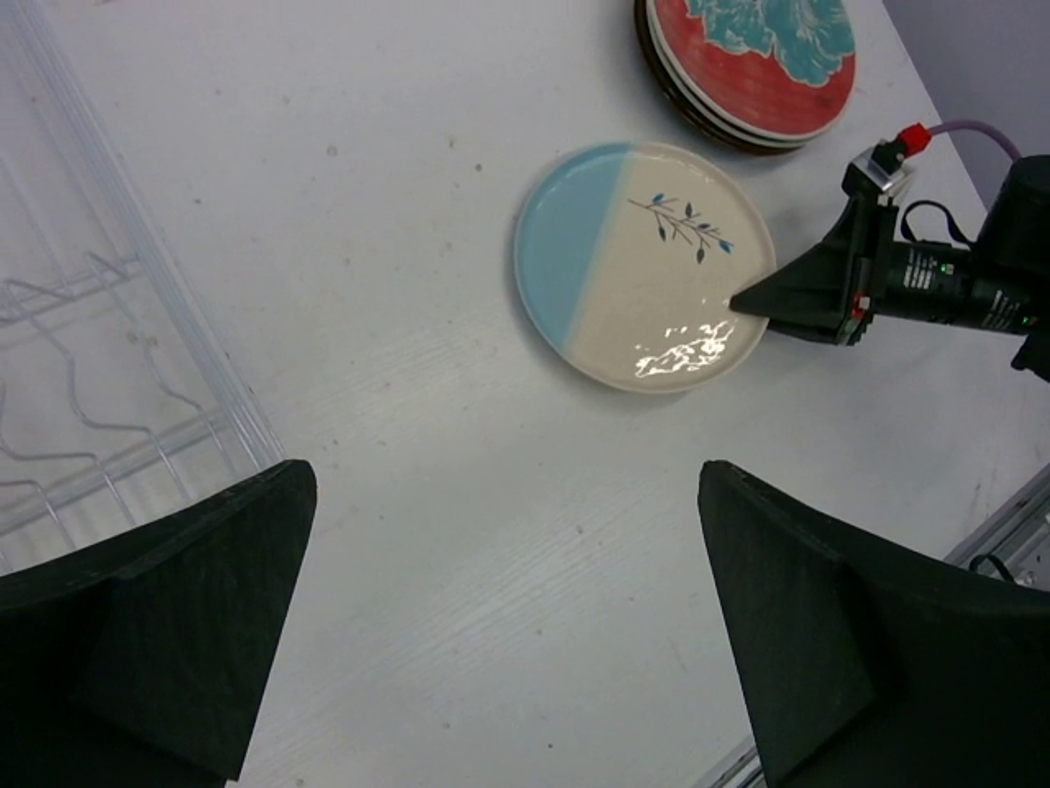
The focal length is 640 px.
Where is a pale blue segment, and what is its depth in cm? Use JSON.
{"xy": [566, 212], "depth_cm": 50.5}
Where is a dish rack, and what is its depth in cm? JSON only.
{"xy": [128, 419], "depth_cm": 38.5}
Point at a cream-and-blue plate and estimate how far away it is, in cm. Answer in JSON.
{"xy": [640, 238], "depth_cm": 52.9}
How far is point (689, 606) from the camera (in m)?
0.494
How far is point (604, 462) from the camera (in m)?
0.488
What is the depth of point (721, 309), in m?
0.532
